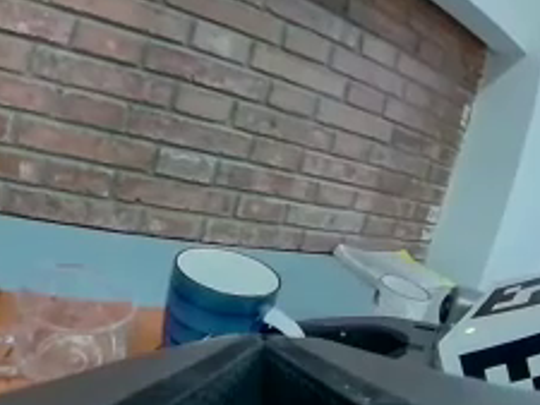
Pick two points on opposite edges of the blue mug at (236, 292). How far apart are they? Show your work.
Real span ~ 7.4 cm
Edges: (167, 299), (279, 289)
Span in pixels = sqrt((279 - 167)**2 + (299 - 289)**2) = 112 px
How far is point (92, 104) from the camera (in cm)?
56.8
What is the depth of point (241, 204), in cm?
72.3
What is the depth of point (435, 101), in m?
0.897
